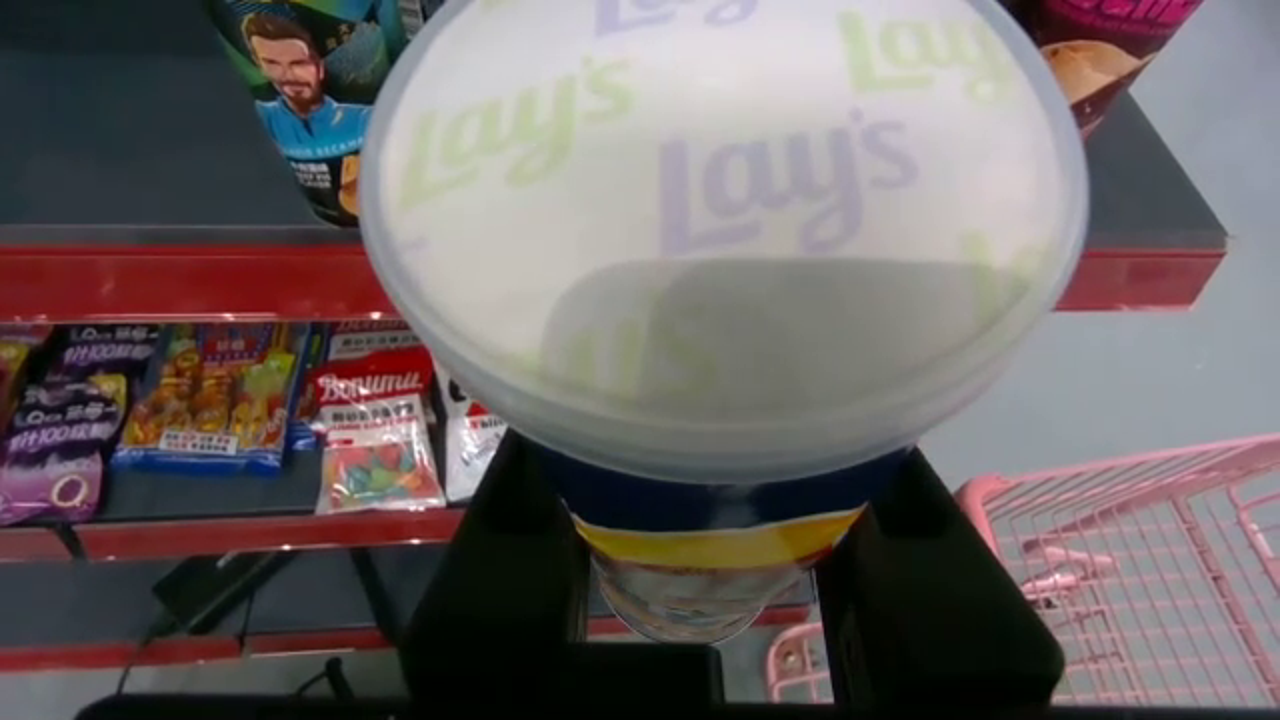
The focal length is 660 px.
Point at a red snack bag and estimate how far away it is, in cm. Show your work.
Pixel: (375, 419)
Endpoints: (373, 355), (380, 508)
Size in the image = √((380 − 373)² + (508 − 355)²) = 153 px
Real size ≈ 16.4 cm
Depth = focal length × real size / size in the image = 660 × 16.4 / 153 = 70.7 cm
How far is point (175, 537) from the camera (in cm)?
67.2
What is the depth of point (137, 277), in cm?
32.1
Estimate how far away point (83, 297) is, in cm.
32.4
